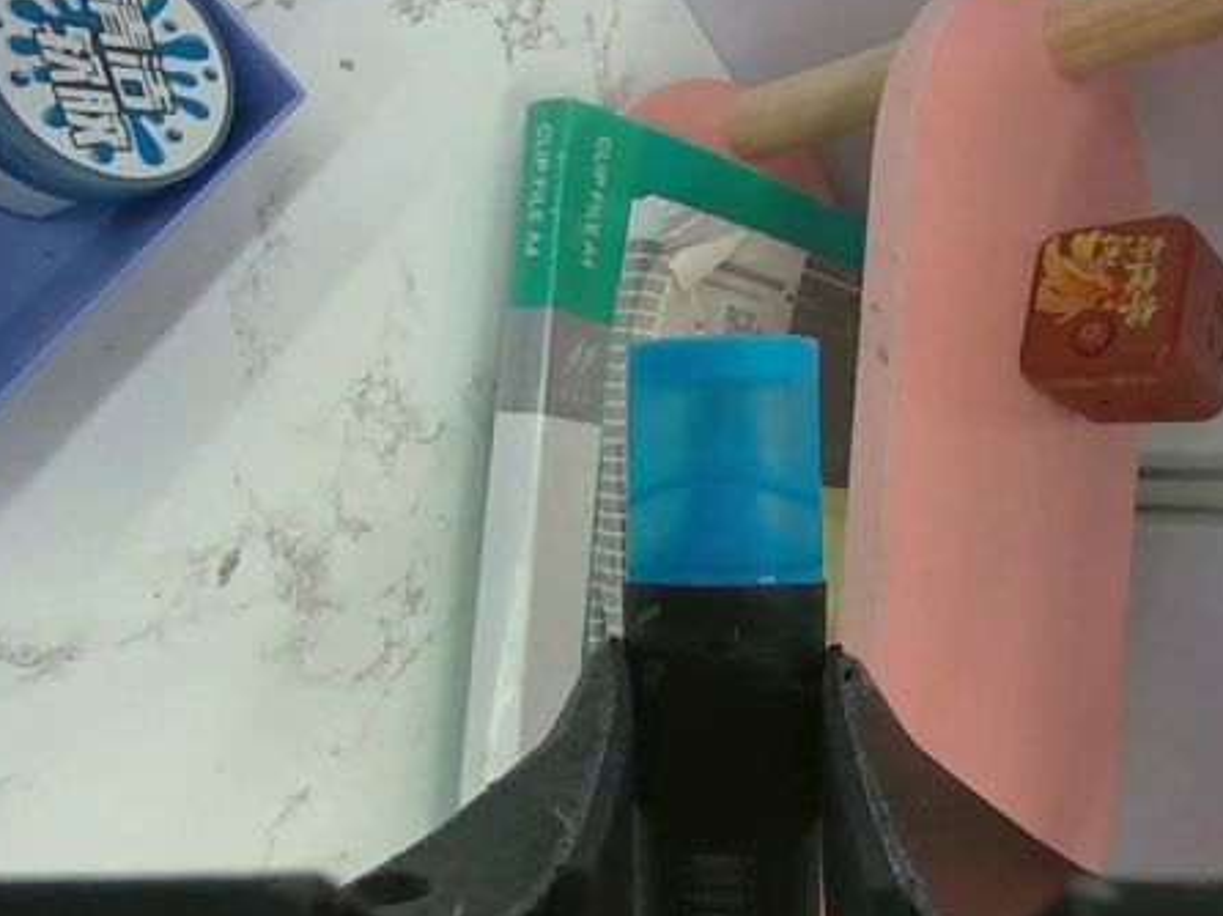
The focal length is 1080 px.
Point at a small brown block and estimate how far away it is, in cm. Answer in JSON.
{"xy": [1136, 316], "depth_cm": 35.8}
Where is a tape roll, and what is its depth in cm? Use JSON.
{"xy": [72, 53], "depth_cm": 27.3}
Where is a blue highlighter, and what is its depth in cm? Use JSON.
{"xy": [725, 560], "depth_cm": 13.1}
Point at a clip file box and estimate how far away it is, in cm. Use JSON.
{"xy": [555, 368], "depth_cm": 42.4}
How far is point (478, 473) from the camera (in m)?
0.451
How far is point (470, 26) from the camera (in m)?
0.438
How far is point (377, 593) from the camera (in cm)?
42.0
